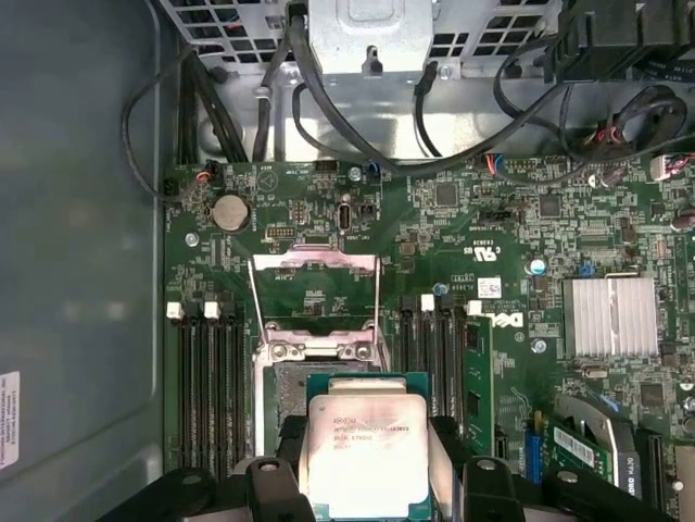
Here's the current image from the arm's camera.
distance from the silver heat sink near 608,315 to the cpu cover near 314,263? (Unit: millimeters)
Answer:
160 millimeters
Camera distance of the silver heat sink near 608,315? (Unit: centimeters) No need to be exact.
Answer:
23 centimeters
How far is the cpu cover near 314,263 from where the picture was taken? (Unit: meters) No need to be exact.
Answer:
0.24 meters
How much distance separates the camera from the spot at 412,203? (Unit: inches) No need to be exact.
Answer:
10 inches
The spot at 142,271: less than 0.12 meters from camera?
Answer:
no
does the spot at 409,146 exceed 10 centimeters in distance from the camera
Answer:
yes
